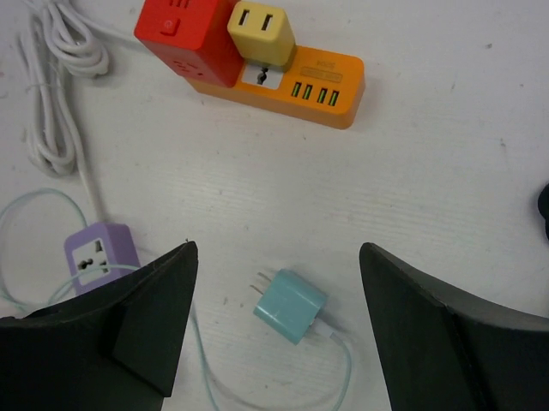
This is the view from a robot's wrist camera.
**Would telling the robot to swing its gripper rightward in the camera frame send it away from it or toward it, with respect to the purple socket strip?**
away from it

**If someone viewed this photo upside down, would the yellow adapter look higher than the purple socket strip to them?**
no

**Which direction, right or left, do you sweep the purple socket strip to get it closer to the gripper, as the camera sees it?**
right

